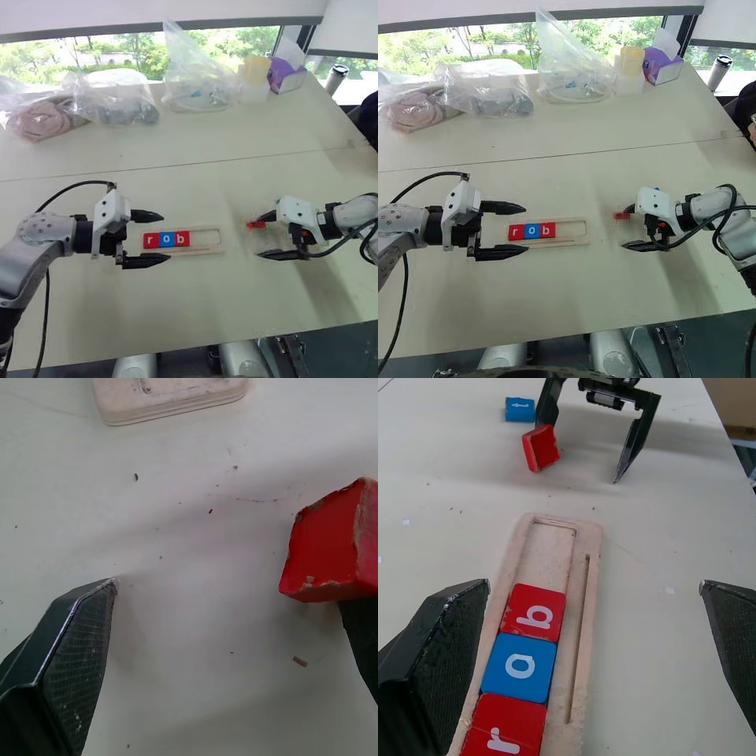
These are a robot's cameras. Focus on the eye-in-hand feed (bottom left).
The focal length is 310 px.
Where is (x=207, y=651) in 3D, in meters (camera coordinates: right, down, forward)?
(0.006, 0.027, 0.099)

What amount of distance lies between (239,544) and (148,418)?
6.1cm

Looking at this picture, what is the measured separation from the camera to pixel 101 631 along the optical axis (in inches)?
3.34

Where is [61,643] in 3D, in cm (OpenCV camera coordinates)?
(-2.6, 1.6, 6.5)

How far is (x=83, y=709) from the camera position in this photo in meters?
0.07

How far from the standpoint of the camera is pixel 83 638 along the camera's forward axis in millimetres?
74

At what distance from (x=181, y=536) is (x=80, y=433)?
58 mm

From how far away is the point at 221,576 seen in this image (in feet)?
0.34

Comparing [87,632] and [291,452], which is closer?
[87,632]

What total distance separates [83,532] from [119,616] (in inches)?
1.30

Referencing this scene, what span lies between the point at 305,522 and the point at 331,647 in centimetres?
4.0

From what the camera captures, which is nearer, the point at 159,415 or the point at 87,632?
the point at 87,632

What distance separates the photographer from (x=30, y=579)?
0.11 metres

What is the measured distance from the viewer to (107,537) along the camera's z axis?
0.11m

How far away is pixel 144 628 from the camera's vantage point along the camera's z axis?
102mm

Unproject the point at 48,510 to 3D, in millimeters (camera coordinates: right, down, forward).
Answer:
(-51, -20, 114)

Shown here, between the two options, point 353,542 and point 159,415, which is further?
point 159,415

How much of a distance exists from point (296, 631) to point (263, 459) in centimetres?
6.3

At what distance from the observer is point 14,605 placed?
106mm

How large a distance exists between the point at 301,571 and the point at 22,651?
75mm

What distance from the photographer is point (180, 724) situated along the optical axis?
0.311ft
